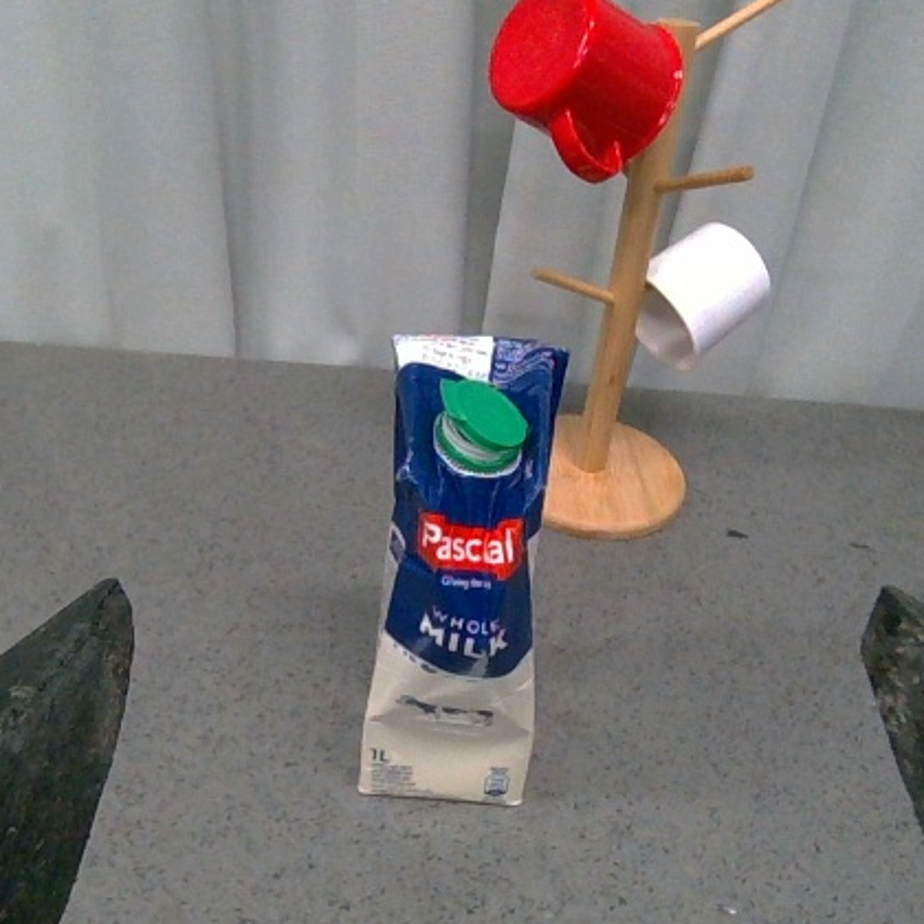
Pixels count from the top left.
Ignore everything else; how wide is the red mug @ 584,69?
9.2 cm or so.
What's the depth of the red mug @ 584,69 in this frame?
That's 39.5 cm.
